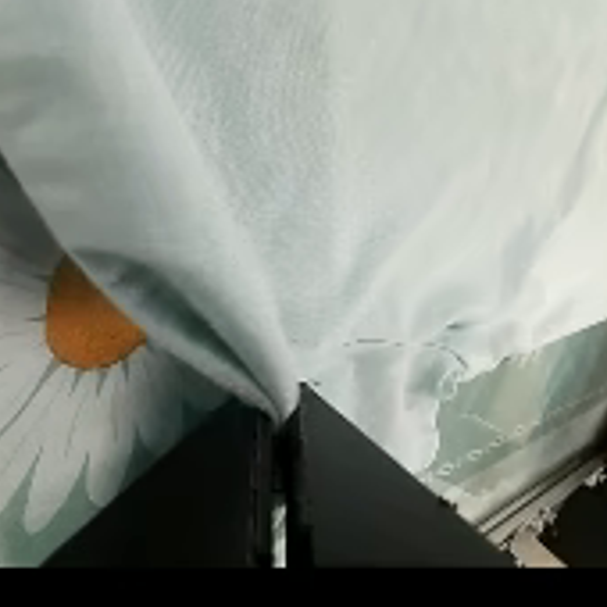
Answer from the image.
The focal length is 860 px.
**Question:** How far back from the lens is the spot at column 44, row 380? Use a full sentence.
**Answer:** In camera coordinates, the spot at column 44, row 380 has a depth of 184 mm.

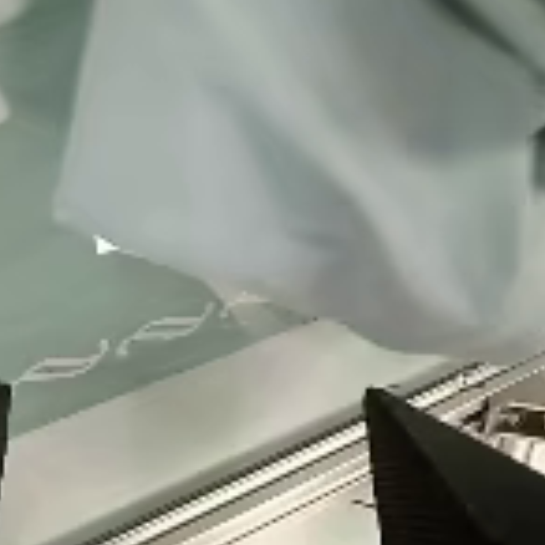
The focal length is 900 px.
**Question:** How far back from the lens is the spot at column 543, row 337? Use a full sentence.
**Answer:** In camera coordinates, the spot at column 543, row 337 has a depth of 402 mm.

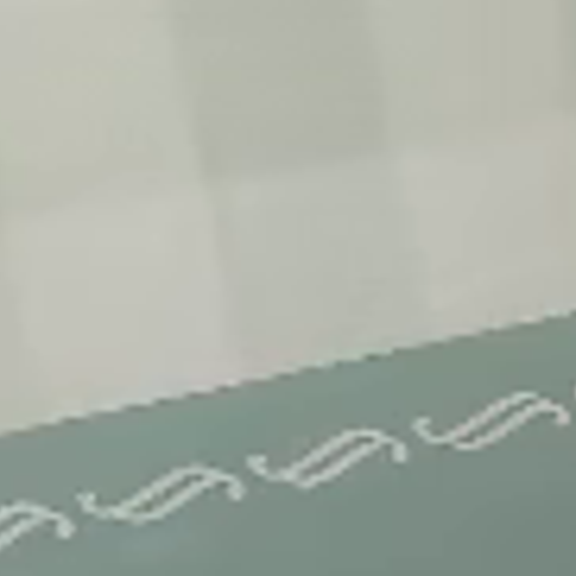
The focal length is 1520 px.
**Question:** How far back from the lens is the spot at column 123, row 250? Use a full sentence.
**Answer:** In camera coordinates, the spot at column 123, row 250 has a depth of 304 mm.

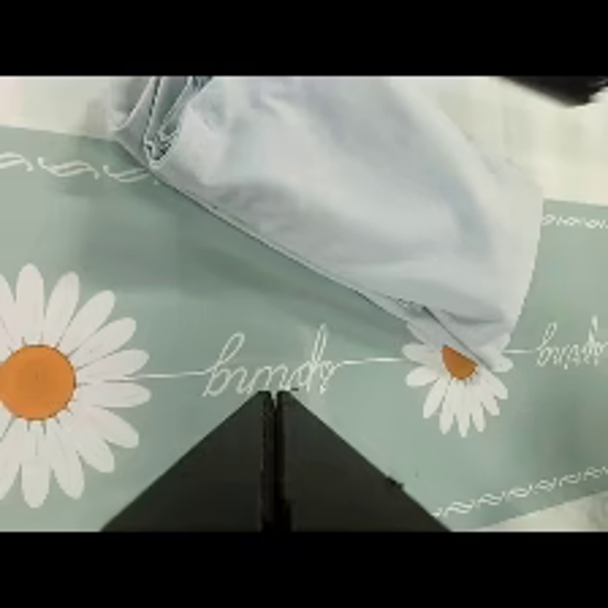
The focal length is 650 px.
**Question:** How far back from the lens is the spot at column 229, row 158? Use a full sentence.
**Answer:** In camera coordinates, the spot at column 229, row 158 has a depth of 406 mm.

